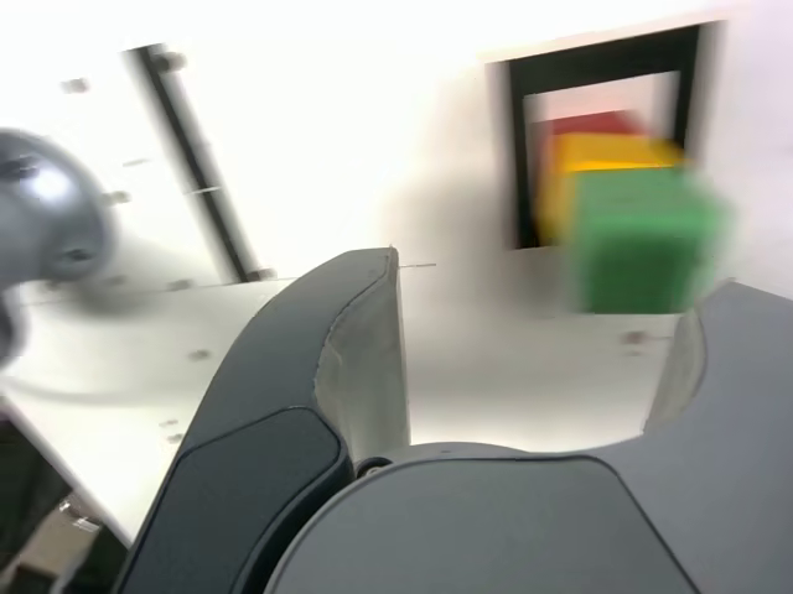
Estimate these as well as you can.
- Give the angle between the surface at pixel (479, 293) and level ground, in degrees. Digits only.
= 0
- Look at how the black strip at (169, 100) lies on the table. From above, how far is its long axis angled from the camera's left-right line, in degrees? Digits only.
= 77
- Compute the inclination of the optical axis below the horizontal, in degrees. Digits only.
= 55
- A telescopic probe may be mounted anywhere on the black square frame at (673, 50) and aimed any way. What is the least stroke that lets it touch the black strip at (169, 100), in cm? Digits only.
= 17.2
